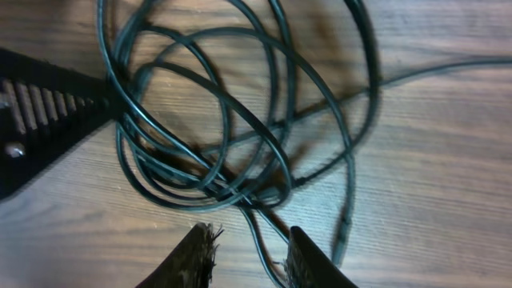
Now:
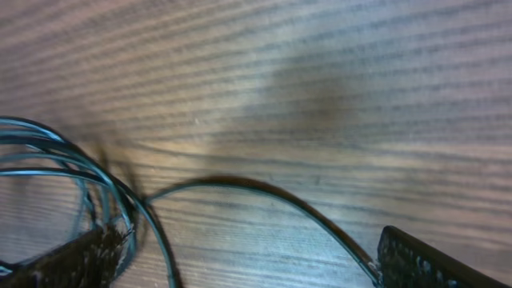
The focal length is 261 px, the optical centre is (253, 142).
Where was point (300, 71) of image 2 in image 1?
out of view
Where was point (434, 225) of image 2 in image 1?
out of view
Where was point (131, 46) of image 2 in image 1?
out of view
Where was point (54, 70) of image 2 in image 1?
out of view
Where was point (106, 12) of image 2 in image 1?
out of view
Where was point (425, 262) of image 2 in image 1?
on the gripper
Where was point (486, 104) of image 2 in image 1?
out of view
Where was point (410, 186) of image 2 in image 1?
out of view
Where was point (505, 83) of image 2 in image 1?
out of view
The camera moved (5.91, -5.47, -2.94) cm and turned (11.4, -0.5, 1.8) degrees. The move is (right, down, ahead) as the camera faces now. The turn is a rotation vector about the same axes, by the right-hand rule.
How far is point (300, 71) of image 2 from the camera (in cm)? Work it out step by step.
Same point in image 1: out of view, so can't triangulate
Depth by eye ~ 13.9 cm
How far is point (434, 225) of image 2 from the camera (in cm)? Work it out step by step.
Same point in image 1: out of view, so can't triangulate
Depth by eye ~ 13.8 cm
